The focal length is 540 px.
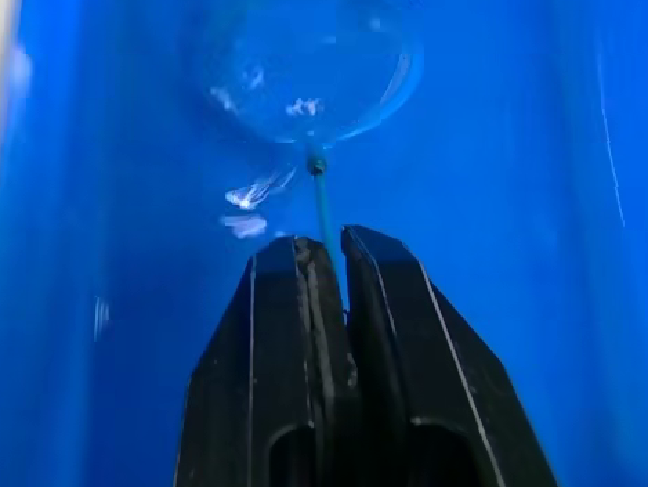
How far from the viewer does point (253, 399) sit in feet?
0.191

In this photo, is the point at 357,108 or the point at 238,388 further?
the point at 357,108

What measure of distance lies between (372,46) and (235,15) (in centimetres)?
4.0

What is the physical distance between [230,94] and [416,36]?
6.1 cm

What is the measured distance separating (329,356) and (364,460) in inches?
0.47

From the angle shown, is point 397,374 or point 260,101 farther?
point 260,101

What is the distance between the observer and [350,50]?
0.152 meters

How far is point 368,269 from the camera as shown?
7.4 centimetres

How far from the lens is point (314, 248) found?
0.082 metres

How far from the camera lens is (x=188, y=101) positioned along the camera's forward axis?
0.139m

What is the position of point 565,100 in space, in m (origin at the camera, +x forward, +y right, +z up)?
(0.170, 0.076, 0.045)

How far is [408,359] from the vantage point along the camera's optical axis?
0.062 meters

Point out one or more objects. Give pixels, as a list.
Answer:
- net [312, 51]

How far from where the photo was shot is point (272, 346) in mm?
63

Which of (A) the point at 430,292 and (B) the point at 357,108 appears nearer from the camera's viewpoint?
(A) the point at 430,292

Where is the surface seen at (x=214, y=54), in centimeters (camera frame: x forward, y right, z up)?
(14.2, -3.0, 5.1)

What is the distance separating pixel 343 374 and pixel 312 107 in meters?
0.098

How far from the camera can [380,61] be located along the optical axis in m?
0.155
